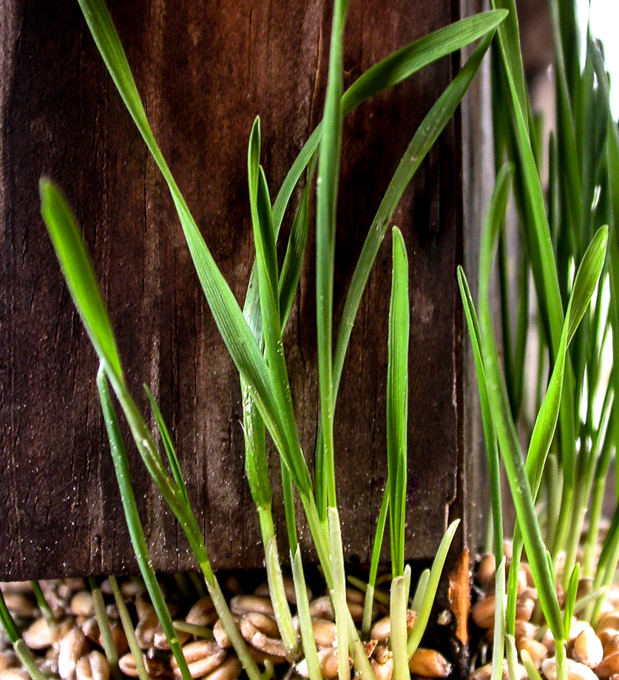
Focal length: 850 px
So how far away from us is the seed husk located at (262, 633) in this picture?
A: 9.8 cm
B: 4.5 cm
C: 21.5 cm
A: 9.8 cm
